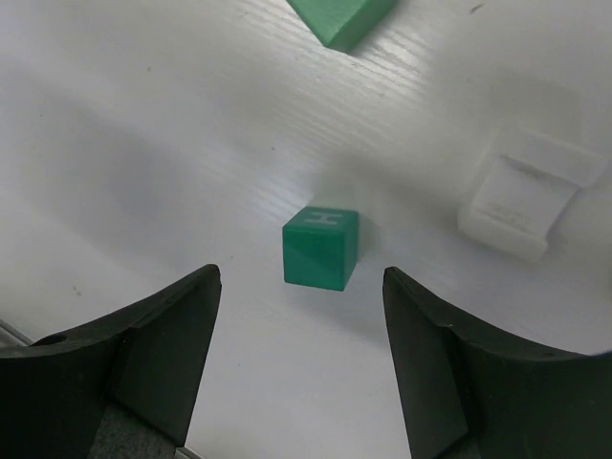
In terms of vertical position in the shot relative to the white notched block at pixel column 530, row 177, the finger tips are further down.
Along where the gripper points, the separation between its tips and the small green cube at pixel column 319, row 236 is 0.02 metres.
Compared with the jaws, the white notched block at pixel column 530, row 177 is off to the right.
